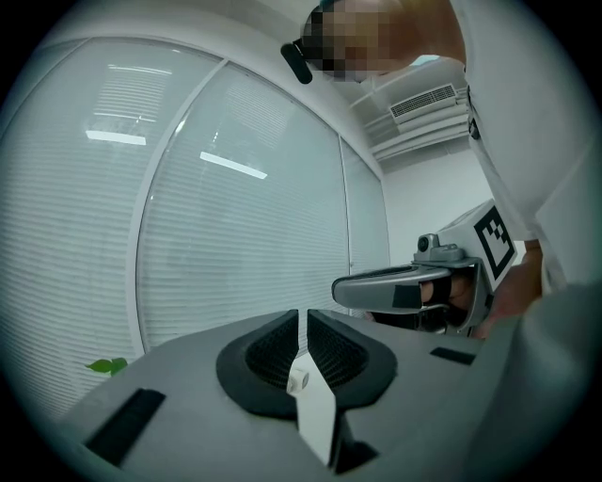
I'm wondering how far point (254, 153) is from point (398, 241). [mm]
1736 millimetres

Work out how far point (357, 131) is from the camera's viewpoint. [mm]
1503 millimetres

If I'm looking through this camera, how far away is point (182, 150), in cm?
37.2 centimetres

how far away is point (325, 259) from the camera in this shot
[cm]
79.2 centimetres

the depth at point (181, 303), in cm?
34.9 centimetres

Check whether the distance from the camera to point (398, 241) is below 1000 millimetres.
no

